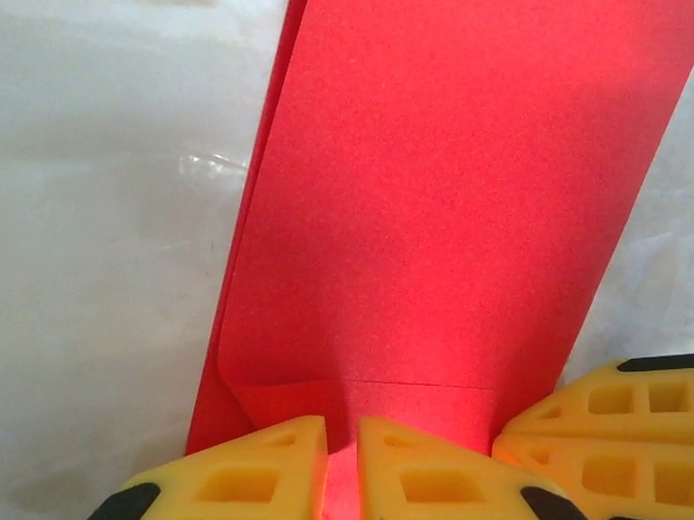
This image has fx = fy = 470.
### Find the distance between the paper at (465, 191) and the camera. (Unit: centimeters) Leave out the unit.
10

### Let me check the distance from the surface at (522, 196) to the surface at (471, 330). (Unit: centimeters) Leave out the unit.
3

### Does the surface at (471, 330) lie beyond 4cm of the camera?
Yes

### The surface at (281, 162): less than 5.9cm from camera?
No

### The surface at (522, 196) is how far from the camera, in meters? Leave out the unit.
0.10

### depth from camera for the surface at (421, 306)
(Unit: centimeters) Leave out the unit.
10

